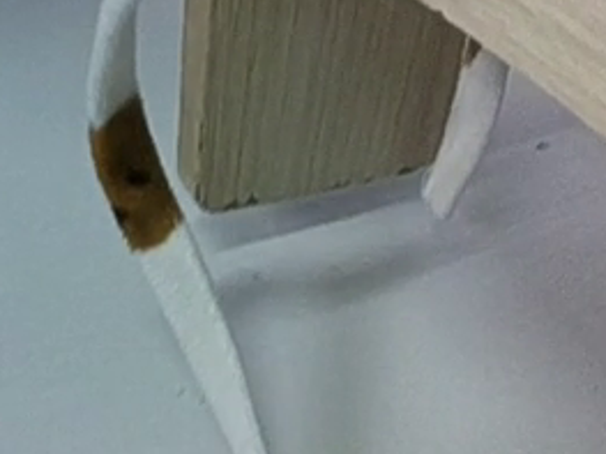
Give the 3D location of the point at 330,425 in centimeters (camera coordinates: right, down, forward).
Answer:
(0.7, 4.2, 16.7)

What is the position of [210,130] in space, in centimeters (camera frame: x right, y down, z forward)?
(-1.9, -2.0, 16.4)

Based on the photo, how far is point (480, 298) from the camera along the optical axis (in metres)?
0.20

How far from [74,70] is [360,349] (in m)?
0.15

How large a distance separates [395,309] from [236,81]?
0.234 ft

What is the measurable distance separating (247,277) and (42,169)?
74 mm

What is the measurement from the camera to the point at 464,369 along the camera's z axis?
18.3cm

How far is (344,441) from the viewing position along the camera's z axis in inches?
6.44

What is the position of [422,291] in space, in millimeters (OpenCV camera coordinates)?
(31, 16, 201)

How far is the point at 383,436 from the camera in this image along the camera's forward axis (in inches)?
6.52

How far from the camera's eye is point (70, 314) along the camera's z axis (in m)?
0.18

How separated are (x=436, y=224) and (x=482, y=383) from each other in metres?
0.06

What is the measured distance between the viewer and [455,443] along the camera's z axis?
16.6 centimetres

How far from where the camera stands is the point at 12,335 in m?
0.17

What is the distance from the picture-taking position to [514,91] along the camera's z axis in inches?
11.39

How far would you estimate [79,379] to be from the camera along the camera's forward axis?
16.7 centimetres

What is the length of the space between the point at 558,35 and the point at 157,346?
0.12 meters

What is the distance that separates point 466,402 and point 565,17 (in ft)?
0.34
